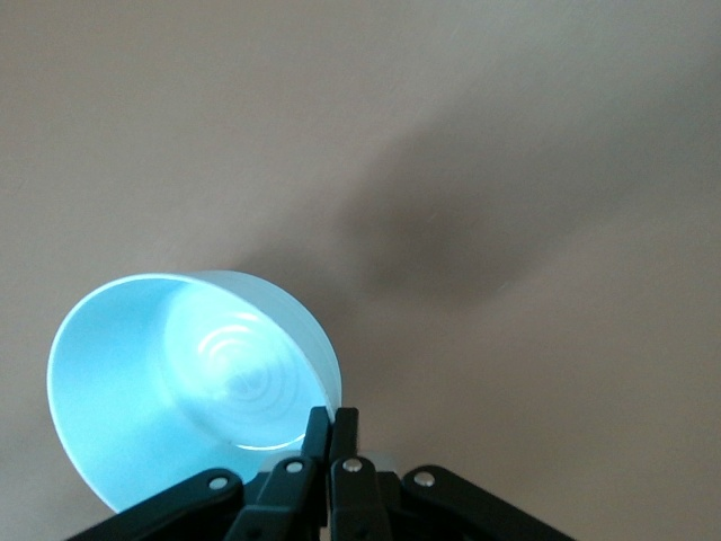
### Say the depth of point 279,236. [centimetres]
30.2

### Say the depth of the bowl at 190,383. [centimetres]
20.9

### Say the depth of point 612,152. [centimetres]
25.9

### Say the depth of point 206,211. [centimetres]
30.4

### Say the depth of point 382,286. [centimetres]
30.2

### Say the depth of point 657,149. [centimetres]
25.5

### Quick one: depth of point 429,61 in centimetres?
25.9

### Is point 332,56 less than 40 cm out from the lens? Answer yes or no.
Yes.

